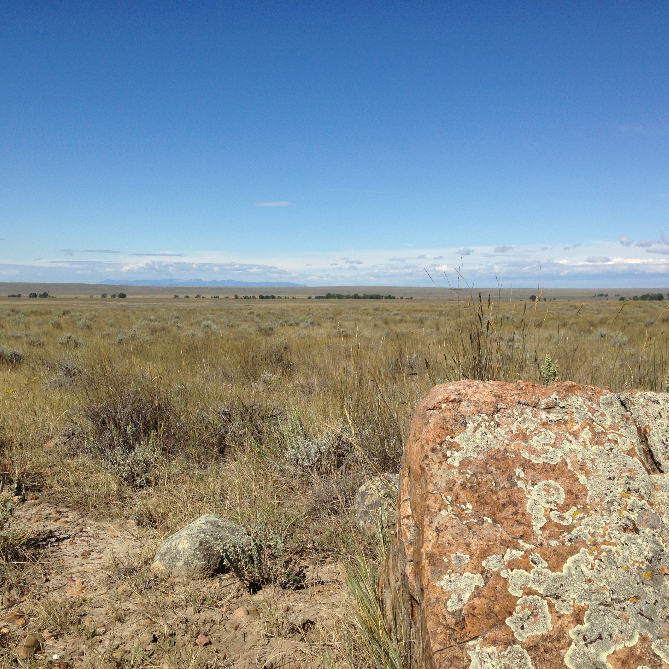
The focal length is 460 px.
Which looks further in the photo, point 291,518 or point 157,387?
point 157,387

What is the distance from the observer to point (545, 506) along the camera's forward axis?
143 cm

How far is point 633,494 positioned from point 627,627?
379mm

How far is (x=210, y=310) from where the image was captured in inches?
1625

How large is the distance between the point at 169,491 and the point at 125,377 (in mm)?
2576

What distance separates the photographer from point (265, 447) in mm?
4559

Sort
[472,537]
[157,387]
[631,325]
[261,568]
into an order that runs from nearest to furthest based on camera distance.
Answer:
[472,537]
[261,568]
[157,387]
[631,325]

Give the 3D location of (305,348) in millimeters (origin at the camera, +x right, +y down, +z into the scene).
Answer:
(-687, 322, 10953)

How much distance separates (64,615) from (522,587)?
7.82 feet

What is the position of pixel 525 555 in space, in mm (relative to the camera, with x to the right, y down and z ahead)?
(563, 651, 1352)

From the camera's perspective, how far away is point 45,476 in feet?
13.8

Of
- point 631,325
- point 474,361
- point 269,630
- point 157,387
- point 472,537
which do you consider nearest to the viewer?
point 472,537

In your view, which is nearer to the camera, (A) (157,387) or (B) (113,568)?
(B) (113,568)

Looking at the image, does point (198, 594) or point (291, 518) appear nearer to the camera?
point (198, 594)

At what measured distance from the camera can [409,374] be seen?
16.8 feet

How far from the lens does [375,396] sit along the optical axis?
4.82 metres

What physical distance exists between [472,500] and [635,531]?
45cm

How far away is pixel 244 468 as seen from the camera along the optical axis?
411 centimetres

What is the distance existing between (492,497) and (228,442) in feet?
11.8

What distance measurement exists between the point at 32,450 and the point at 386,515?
12.5 ft

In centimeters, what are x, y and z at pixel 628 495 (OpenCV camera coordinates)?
(90, 49, 141)

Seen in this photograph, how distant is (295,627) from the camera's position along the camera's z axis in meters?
2.35

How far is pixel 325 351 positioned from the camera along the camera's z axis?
9.86 metres
